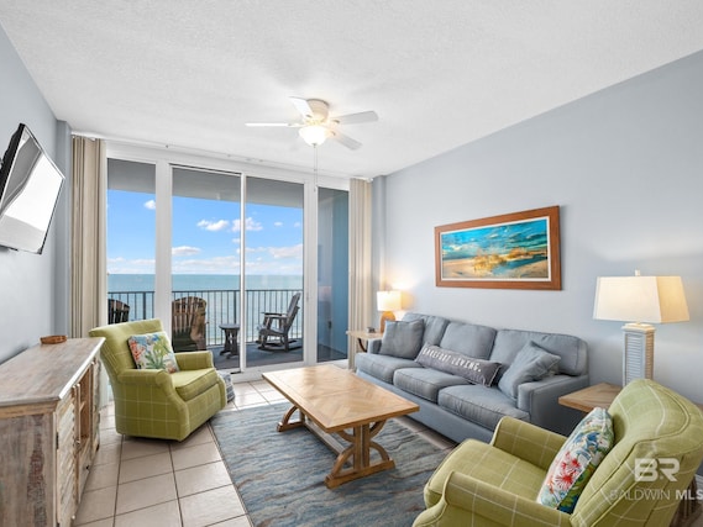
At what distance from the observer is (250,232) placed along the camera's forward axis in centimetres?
472

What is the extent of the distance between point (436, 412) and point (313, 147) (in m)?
3.00

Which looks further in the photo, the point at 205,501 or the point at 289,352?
the point at 289,352

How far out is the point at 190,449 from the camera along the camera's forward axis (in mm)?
2825

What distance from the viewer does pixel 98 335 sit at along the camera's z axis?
2.90m

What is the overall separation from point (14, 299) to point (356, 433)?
2.41 m

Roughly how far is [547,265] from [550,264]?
0.03 metres

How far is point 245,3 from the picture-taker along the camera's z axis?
1918 mm

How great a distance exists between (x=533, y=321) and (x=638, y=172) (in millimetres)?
1438

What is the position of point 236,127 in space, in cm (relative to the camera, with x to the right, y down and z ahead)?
(-112, -132, 353)

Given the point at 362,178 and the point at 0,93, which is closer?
the point at 0,93

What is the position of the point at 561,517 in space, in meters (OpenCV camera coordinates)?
(0.72, 0.87, 1.27)

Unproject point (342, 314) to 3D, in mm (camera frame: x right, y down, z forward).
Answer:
(-135, 749, 5412)

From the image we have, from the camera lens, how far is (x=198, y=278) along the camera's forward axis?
455 centimetres

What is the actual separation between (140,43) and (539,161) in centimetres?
324

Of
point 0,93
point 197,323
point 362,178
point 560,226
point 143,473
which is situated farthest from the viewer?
point 362,178

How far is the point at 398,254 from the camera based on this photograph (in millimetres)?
5141

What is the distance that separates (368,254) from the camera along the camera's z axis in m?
5.47

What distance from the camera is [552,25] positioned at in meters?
2.13

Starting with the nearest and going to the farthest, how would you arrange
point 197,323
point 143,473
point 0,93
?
point 0,93 → point 143,473 → point 197,323

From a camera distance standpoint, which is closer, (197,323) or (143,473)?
(143,473)

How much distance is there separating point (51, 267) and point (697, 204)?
16.4 ft

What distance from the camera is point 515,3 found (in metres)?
1.96
